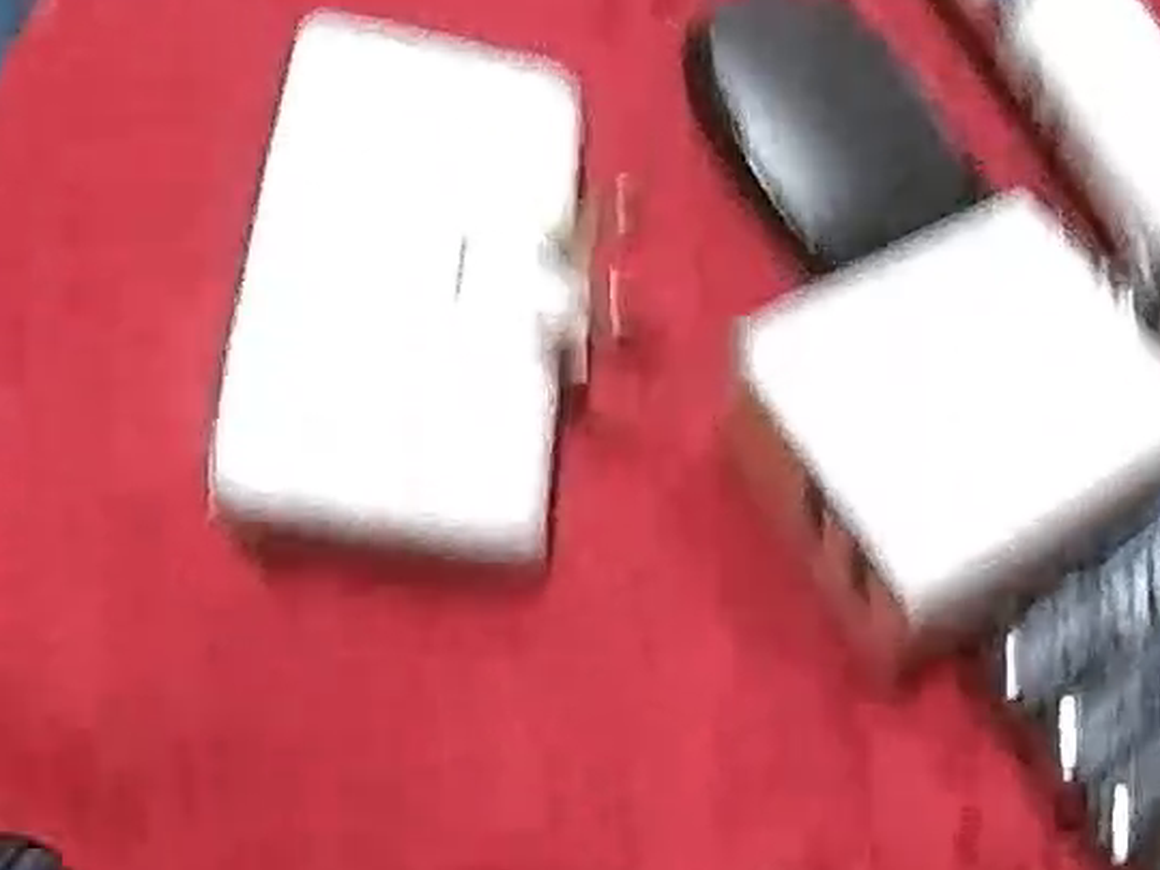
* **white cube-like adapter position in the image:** (961, 422)
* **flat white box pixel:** (413, 293)
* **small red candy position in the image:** Not in this picture.
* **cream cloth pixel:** Cream cloth not found.
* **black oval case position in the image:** (821, 121)
